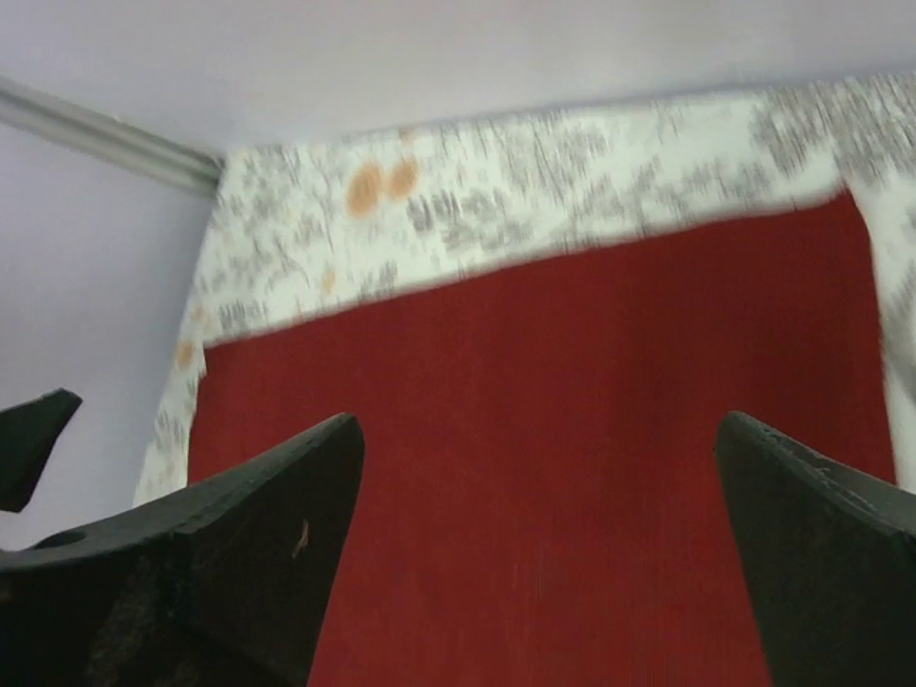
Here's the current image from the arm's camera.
1. So how far away from us is the dark red cloth at (541, 379) in this picture? Round it.
0.29 m
